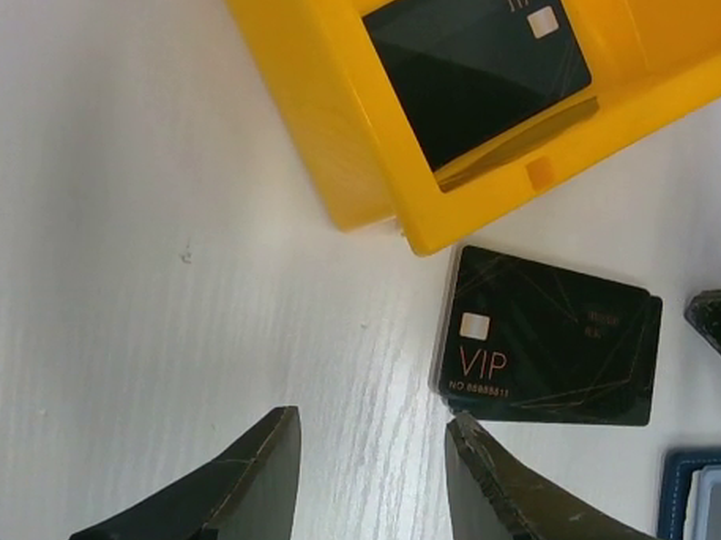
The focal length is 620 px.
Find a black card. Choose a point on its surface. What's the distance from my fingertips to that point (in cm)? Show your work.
Where the fingertips would meet: pixel (368, 429), depth ~ 14.9 cm
Black card: pixel (543, 341), depth ~ 23.1 cm
Ahead = object depth - fingertip depth = 23.1 - 14.9 = 8.2 cm
Right of the fingertips ~ 6.6 cm
Down from the fingertips ~ -2.2 cm
Distance = sqrt(ahead**2 + right**2 + down**2) = sqrt(8.2**2 + 6.6**2 + (-2.2)**2) = 10.8 cm
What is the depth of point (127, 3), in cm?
17.9
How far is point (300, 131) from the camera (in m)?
0.188
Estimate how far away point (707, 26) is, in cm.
21.2
